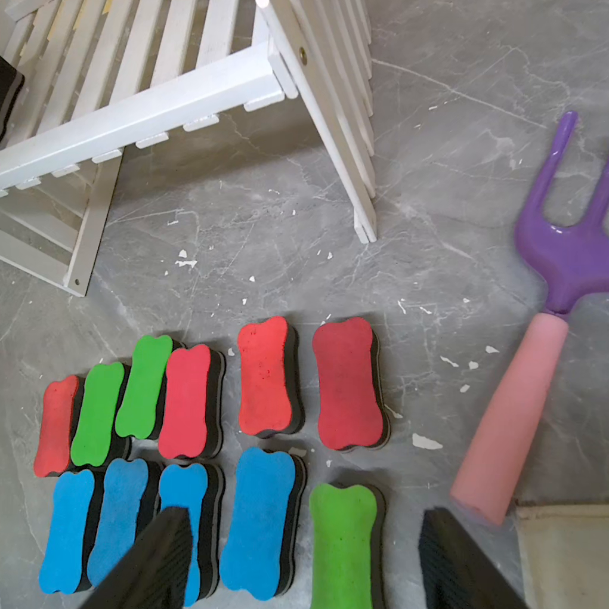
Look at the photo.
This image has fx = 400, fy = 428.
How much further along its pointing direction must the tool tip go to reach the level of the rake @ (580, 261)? Roughly 5.7 in.
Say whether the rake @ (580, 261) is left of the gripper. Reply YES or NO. NO
